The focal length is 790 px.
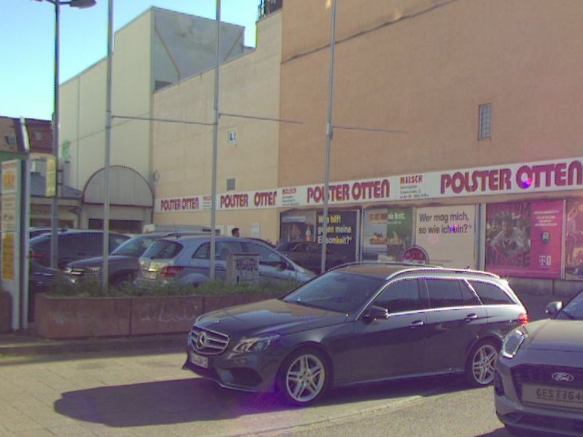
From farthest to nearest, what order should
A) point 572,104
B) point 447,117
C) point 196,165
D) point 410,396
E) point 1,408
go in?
1. point 196,165
2. point 447,117
3. point 572,104
4. point 410,396
5. point 1,408

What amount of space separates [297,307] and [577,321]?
3.41 metres

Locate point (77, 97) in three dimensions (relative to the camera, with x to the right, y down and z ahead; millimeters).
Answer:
(-20435, -11131, 79171)

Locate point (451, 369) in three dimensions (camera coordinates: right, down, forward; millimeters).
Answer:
(2047, 1847, 9775)

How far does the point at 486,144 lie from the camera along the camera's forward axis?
2873cm

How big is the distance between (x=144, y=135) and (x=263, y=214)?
20.3 meters

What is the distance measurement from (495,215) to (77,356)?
20189 mm

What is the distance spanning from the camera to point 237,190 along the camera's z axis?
157 ft

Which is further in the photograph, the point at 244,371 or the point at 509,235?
the point at 509,235

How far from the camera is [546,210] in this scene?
84.9 feet

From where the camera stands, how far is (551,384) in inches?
236

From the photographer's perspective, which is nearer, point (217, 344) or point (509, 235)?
point (217, 344)

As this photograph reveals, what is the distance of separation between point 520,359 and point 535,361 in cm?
15

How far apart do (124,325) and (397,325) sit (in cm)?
462

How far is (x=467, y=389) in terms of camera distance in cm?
947

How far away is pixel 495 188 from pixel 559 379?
75.3 feet

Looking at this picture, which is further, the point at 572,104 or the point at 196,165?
the point at 196,165

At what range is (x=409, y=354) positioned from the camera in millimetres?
9295

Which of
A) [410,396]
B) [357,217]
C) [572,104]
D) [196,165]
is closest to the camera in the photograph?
[410,396]

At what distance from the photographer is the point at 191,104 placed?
54.5 m

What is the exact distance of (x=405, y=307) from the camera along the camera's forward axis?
30.6 ft

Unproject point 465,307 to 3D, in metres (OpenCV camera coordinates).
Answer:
(2.24, 1.09, 9.85)

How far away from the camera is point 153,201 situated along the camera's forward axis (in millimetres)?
60389
